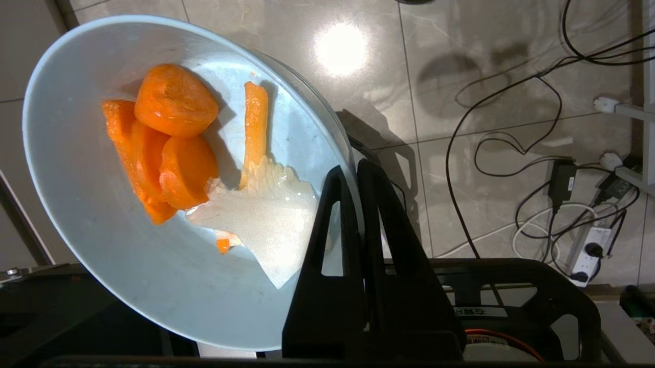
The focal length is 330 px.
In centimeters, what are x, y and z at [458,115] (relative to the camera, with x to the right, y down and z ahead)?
(37.1, -20.0, 94.2)

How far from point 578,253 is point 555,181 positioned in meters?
0.268

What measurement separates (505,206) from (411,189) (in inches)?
11.41

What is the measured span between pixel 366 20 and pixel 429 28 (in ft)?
0.559

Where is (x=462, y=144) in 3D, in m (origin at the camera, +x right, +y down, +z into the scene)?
(0.394, -0.120, 0.971)

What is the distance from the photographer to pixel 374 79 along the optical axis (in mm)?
945

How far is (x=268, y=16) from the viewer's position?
0.934 meters

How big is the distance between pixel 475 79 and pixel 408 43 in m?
0.209

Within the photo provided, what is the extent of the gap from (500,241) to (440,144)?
0.384 metres

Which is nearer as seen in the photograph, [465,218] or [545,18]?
[545,18]

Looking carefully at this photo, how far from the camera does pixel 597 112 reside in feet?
2.883

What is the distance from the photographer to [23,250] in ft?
2.830

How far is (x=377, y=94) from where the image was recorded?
3.145ft

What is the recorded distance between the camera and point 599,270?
40.85 inches

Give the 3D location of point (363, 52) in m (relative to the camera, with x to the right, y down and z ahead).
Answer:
(0.097, -0.372, 0.925)

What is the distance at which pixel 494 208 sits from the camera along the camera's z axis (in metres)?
1.028

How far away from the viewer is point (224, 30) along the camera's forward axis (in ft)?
3.156

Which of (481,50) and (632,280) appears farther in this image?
(632,280)

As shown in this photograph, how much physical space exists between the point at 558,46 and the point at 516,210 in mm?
471

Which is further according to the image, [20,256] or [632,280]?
[632,280]

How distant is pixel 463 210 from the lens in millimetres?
1048
